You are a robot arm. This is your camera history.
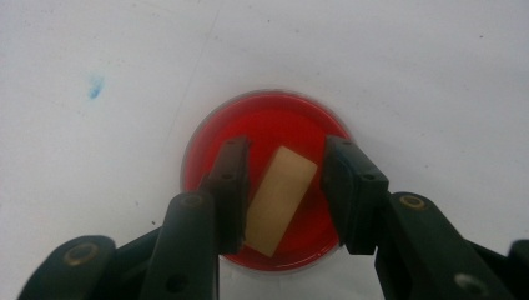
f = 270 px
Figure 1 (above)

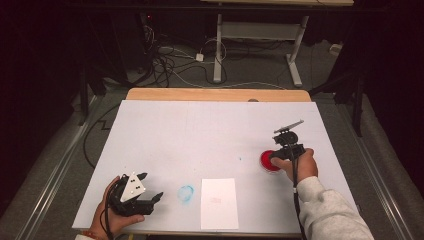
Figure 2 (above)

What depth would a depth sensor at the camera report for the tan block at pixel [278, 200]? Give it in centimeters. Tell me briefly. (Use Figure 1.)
About 9.2 centimetres.
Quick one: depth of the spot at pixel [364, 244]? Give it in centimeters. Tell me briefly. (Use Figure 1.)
Roughly 7.5 centimetres.
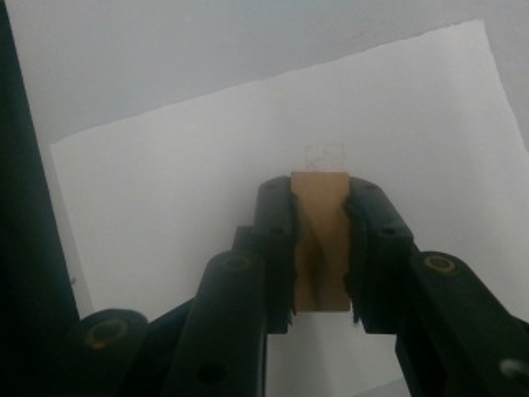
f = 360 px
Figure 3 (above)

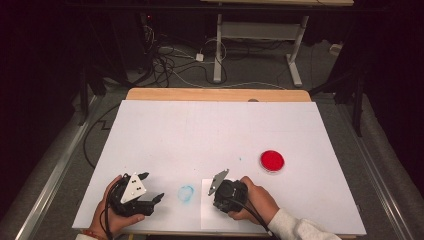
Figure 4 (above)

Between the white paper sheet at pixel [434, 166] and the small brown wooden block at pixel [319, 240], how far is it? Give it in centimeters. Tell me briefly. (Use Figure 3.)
Best guess: 5.2 centimetres.
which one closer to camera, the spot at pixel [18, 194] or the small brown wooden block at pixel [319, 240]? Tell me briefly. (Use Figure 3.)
The small brown wooden block at pixel [319, 240], it seems.
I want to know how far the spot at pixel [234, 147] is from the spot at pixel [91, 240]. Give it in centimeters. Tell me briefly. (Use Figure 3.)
About 5.2 centimetres, straight-line.
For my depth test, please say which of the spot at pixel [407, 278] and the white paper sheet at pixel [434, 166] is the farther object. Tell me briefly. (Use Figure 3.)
I think the white paper sheet at pixel [434, 166].
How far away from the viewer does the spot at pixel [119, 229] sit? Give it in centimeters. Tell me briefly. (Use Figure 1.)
Somewhere near 13.1 centimetres.
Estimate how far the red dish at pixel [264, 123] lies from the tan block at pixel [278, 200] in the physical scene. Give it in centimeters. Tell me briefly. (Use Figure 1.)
Roughly 4.2 centimetres in a straight line.
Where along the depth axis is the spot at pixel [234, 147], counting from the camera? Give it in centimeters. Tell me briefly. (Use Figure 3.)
It's roughly 11.6 centimetres from the lens.
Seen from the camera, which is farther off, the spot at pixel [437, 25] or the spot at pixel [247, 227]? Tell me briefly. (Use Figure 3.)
The spot at pixel [437, 25] lies farther out.
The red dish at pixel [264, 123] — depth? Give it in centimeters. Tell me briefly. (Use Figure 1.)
Roughly 12.2 centimetres.
